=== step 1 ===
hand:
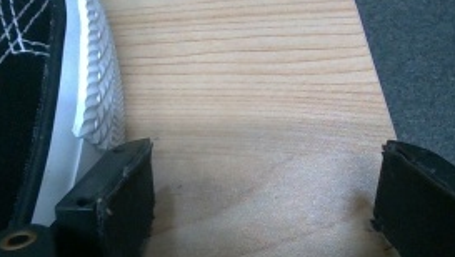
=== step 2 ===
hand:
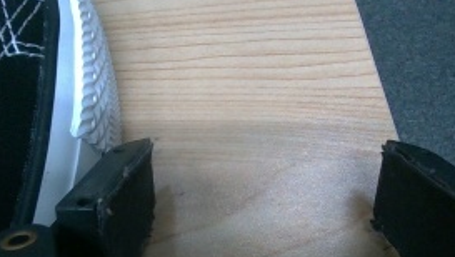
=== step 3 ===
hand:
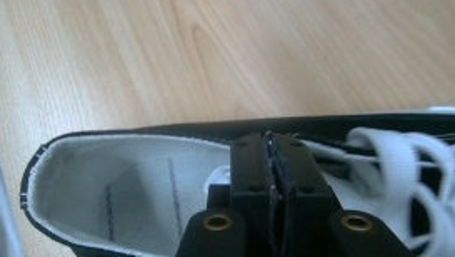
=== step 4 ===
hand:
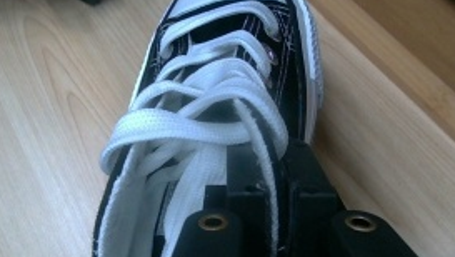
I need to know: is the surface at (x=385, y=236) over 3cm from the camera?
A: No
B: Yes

B

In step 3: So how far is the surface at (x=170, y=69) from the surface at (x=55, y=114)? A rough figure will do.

7cm.

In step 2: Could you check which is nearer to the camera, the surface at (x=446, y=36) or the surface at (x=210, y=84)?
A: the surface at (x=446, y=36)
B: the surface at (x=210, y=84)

B

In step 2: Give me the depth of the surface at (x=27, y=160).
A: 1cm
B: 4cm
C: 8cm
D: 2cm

C

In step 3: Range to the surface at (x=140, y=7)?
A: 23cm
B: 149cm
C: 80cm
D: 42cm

A

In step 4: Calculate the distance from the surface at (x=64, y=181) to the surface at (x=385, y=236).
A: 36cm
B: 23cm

B

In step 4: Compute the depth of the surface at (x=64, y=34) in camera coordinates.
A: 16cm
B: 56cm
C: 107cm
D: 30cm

D

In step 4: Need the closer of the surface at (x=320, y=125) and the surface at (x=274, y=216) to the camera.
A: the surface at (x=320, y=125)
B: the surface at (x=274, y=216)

B

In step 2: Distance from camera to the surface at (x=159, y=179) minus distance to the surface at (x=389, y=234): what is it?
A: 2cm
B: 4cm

A

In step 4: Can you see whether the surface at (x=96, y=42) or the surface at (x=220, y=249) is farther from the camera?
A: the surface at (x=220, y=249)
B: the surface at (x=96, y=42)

B

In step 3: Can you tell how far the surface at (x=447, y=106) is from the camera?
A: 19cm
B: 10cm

A

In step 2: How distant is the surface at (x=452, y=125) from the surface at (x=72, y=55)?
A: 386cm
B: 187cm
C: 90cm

C

